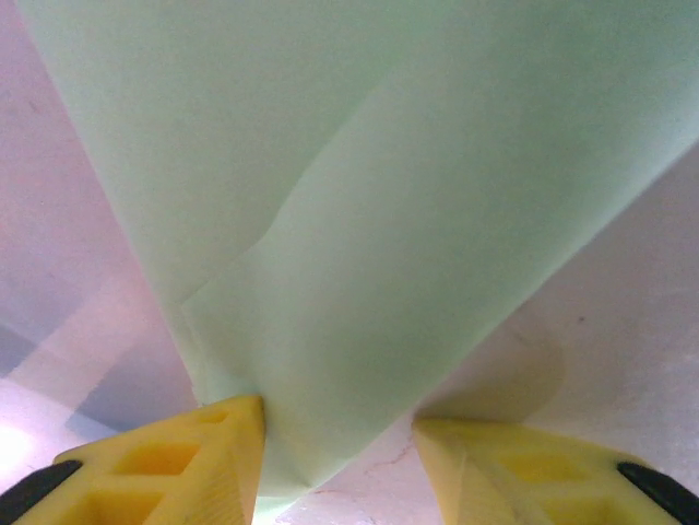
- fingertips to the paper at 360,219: 56 mm
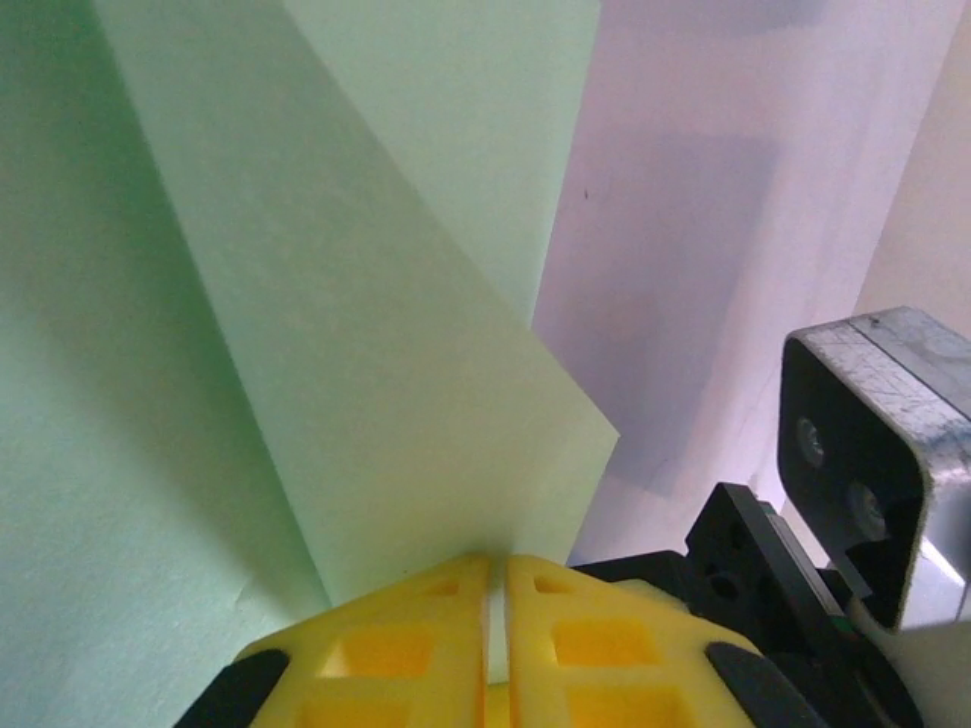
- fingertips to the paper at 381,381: 38 mm
